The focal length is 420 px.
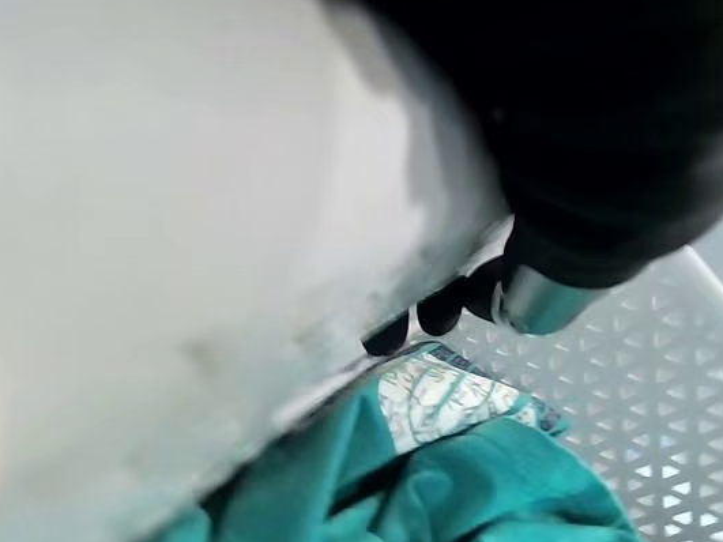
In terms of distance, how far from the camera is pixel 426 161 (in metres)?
0.065

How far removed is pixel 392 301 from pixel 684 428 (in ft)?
0.549

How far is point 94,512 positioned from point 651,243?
94 millimetres

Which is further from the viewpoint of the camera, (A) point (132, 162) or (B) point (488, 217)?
(B) point (488, 217)

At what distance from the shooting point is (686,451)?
16.5cm

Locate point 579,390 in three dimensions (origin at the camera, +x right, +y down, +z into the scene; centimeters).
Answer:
(9.7, 5.3, 18.2)

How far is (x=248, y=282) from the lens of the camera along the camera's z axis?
57 mm

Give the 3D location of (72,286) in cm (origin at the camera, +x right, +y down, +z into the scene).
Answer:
(-3.0, 0.2, 4.6)

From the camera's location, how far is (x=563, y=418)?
182 millimetres

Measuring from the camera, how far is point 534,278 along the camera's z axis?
0.078m

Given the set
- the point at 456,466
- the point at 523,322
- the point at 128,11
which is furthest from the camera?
the point at 456,466

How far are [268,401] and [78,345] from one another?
0.111 feet

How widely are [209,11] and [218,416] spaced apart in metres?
0.055

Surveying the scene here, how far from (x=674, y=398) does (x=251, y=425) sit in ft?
0.581

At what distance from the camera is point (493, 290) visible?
101mm

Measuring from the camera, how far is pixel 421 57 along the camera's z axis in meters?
0.061

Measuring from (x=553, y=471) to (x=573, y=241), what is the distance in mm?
102

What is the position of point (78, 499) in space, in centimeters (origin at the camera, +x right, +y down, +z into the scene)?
(-4.1, 3.3, 6.1)

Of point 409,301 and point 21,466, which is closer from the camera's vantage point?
point 21,466

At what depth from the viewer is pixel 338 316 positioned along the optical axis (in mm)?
70

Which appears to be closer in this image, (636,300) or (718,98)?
(718,98)

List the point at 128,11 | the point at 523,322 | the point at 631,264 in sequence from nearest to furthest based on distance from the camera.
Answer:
the point at 128,11
the point at 631,264
the point at 523,322

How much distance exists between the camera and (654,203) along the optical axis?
5.5 centimetres
